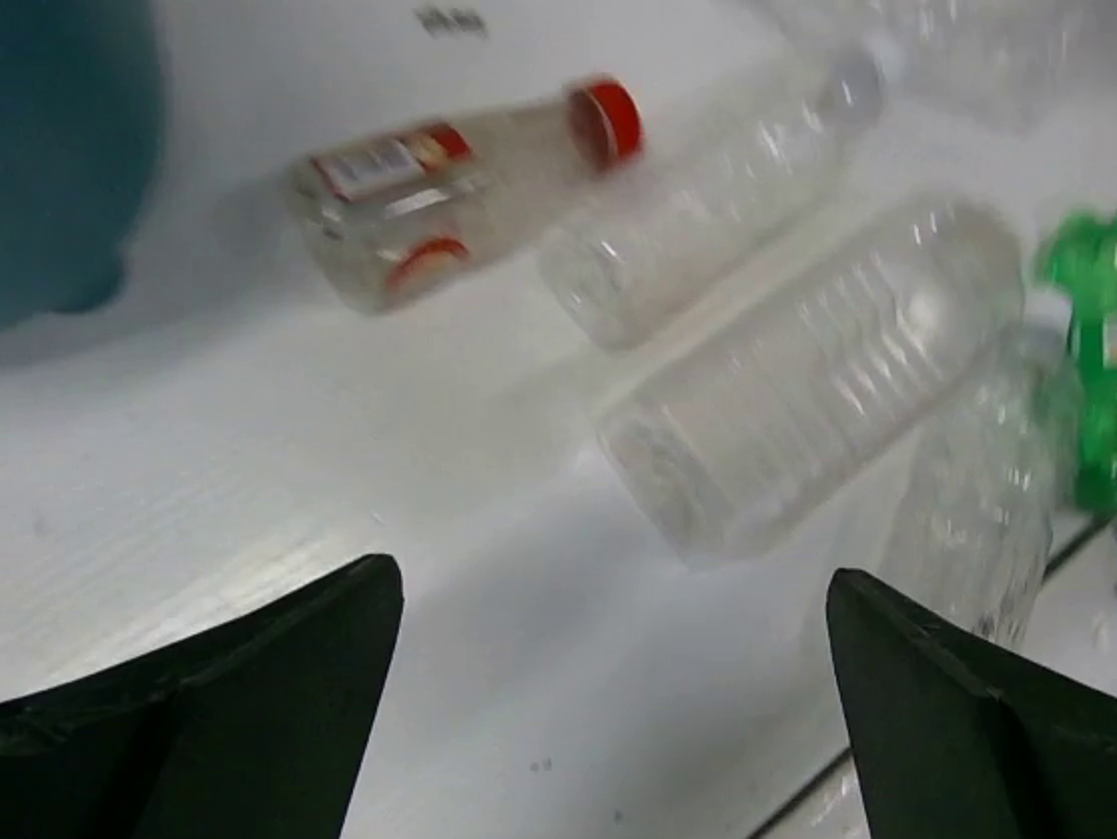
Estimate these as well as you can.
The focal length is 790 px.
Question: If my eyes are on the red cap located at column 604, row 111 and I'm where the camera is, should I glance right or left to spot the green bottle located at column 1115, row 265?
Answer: right

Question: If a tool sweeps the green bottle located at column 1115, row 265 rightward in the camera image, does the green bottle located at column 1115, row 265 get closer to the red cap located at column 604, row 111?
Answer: no

